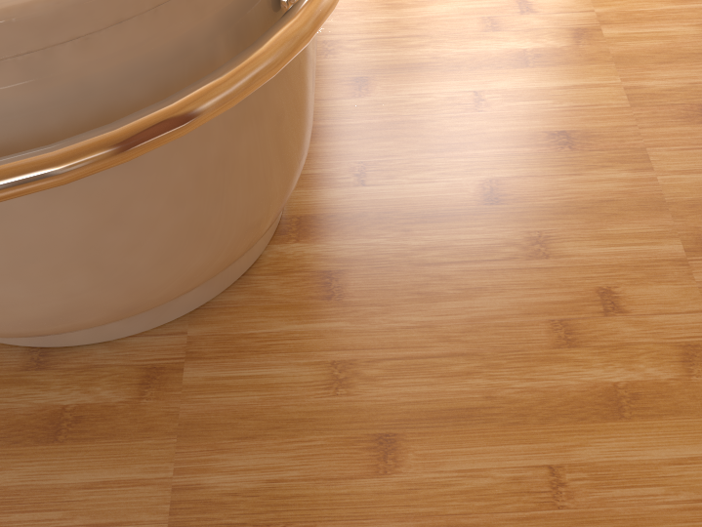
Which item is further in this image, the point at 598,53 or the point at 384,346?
the point at 598,53

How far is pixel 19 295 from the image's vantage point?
106cm

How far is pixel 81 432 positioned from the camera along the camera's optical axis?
1273mm

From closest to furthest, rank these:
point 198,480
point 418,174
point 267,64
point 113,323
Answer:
point 267,64 < point 198,480 < point 113,323 < point 418,174

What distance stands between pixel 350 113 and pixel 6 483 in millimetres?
930

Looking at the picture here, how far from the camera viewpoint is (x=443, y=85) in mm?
1775

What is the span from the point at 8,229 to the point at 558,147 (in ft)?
3.46

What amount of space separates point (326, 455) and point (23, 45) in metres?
0.71

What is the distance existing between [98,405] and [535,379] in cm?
66

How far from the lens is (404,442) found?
4.11ft

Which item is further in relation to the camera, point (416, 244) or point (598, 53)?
point (598, 53)

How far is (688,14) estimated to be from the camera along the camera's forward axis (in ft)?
6.28

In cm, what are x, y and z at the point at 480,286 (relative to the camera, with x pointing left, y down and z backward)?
(-21, 4, -144)

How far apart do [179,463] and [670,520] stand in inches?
26.9

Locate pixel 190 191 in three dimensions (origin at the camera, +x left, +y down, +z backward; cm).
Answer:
(19, -9, -105)

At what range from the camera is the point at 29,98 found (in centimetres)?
83

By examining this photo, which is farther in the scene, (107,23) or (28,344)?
(28,344)

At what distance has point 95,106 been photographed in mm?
877

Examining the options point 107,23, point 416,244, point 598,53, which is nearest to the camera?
point 107,23

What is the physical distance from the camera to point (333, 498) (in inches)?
47.2

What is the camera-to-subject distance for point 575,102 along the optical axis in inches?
68.1

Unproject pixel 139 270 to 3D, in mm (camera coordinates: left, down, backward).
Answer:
(270, 9, -1098)

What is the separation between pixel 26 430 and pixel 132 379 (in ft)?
0.55
